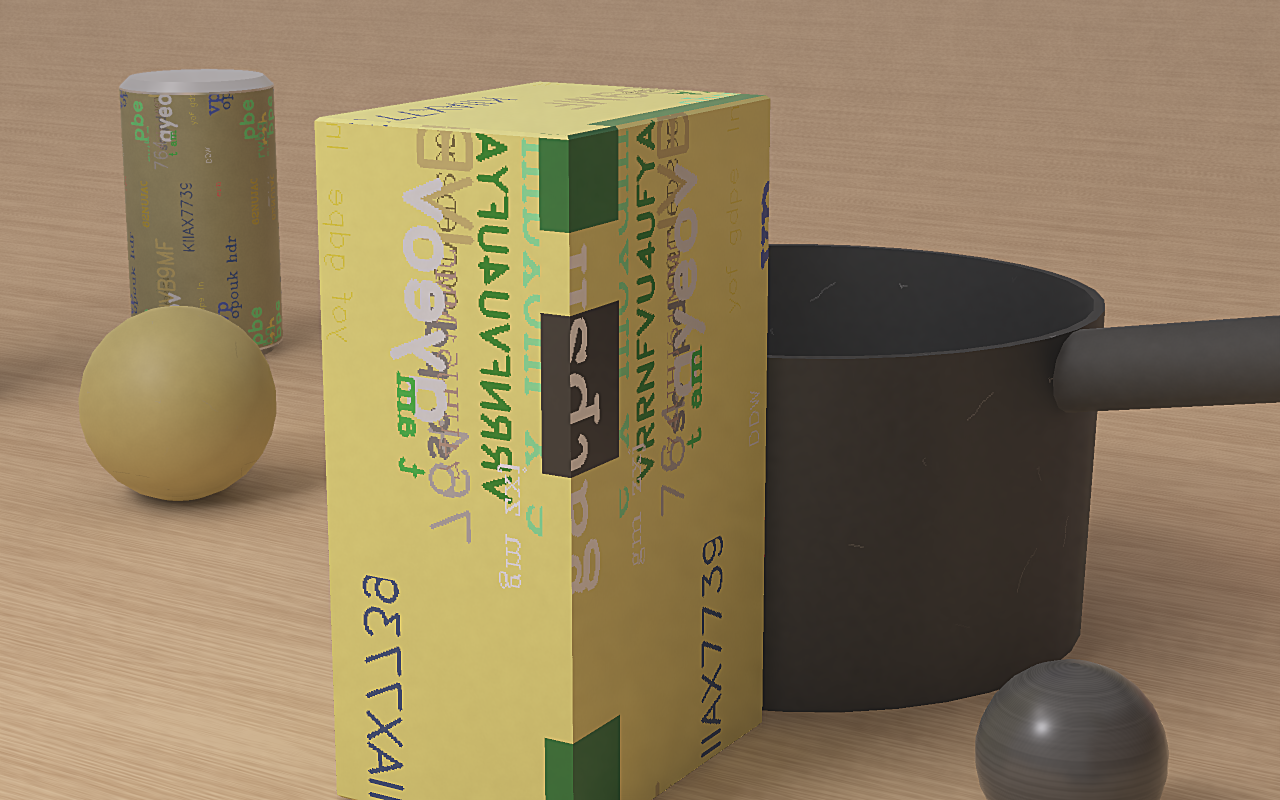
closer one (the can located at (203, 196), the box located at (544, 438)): box
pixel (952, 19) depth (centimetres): 295.8
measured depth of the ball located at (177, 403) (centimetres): 75.6
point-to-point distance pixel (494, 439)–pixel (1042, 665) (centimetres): 13.3
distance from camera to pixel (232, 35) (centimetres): 271.1
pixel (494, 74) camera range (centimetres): 225.3
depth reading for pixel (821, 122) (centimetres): 186.5
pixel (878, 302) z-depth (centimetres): 73.4
